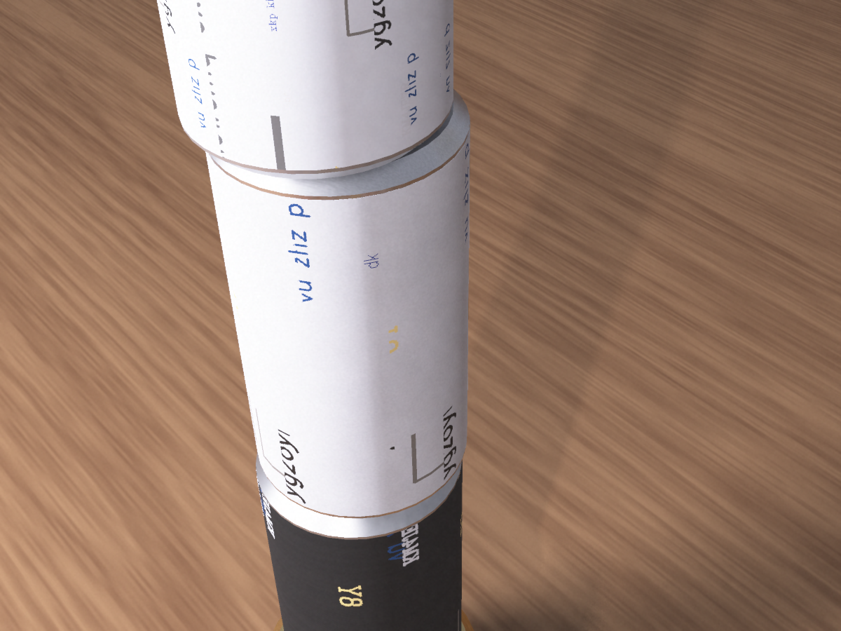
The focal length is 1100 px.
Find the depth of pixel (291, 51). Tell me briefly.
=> It's roughly 22.3 centimeters from the lens.
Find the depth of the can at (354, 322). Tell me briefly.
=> It's roughly 27.4 centimeters from the lens.
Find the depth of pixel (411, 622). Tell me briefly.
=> It's roughly 36.4 centimeters from the lens.
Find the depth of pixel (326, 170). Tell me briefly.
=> It's roughly 24.2 centimeters from the lens.
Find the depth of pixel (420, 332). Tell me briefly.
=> It's roughly 28.5 centimeters from the lens.
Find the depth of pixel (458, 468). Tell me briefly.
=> It's roughly 34.7 centimeters from the lens.
